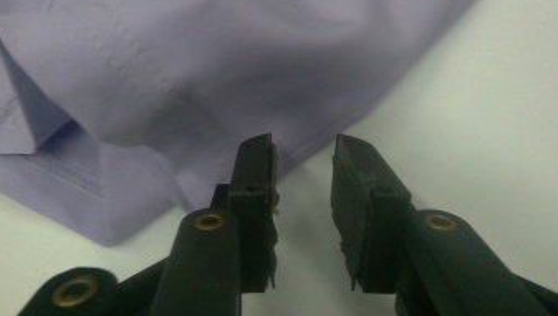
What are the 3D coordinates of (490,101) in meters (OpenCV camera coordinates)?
(0.090, -0.024, 0.154)

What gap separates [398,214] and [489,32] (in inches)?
5.53

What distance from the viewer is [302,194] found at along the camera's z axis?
5.48 inches

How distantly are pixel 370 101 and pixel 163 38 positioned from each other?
80 millimetres

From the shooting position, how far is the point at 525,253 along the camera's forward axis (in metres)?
0.127

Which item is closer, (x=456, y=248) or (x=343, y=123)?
(x=456, y=248)

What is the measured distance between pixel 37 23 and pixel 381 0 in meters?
0.125

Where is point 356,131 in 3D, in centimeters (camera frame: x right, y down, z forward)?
(3.1, -1.1, 14.3)

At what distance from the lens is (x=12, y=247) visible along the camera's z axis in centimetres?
13.6

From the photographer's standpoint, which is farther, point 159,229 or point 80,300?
point 159,229

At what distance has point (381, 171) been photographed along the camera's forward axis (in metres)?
0.085

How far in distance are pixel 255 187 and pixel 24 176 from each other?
123 mm

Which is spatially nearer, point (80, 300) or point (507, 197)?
point (80, 300)

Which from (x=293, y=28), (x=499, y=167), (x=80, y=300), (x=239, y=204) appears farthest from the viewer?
(x=499, y=167)

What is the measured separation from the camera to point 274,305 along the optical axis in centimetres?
12.4

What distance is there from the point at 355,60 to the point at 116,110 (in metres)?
0.083

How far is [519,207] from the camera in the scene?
13.4 cm

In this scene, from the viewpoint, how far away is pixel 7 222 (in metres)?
0.140

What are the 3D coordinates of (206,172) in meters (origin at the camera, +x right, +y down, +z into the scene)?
(-0.025, 0.005, 0.124)

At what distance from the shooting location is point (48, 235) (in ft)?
0.450

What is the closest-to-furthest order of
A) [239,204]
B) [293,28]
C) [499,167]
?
[239,204], [293,28], [499,167]

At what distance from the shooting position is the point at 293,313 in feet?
0.401

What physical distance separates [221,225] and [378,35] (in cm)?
10.3
